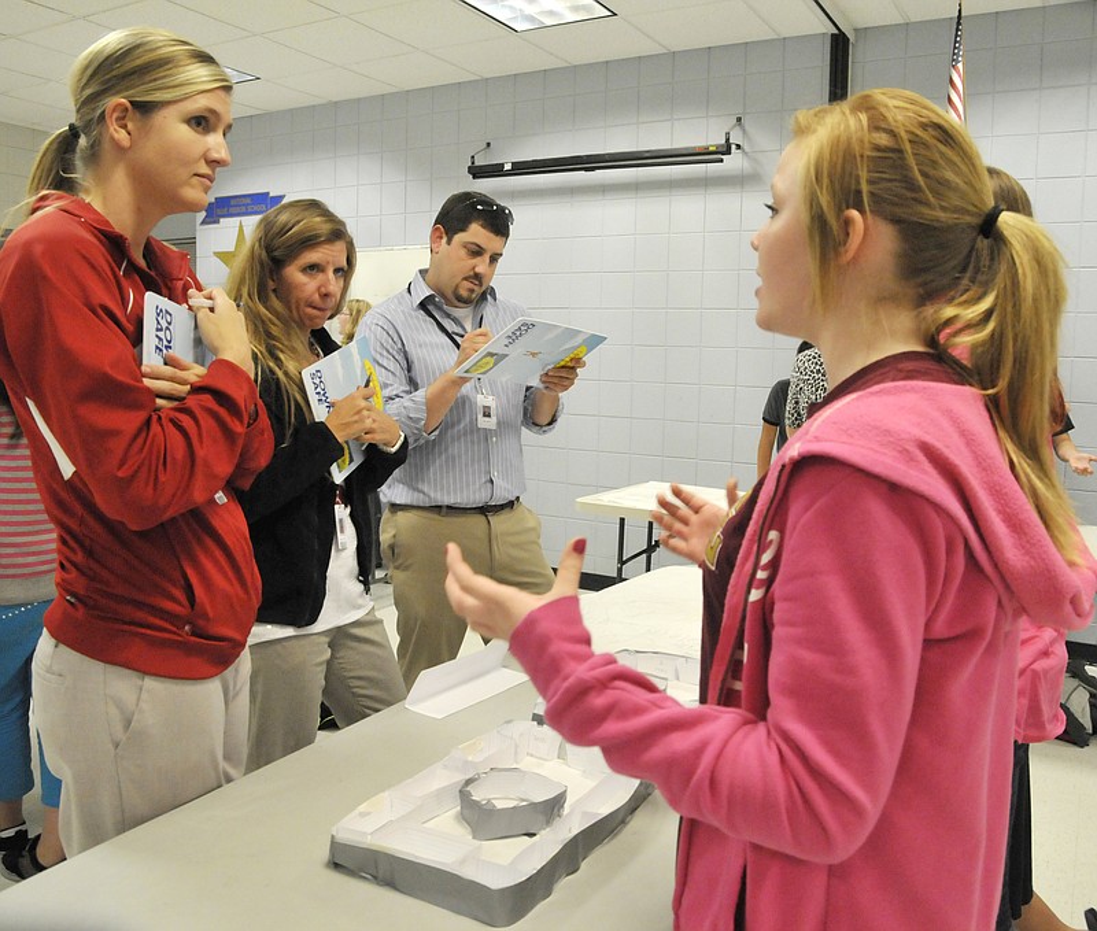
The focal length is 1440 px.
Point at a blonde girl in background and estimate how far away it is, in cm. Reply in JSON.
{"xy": [306, 495], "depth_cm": 247.8}
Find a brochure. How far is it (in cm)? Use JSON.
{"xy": [531, 351], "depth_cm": 299.9}
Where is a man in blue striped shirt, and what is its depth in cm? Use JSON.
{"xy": [457, 429], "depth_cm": 323.8}
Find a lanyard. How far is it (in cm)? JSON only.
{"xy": [443, 325], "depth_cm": 329.7}
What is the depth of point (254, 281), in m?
2.582
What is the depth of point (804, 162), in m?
1.612
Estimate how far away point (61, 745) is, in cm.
204.5
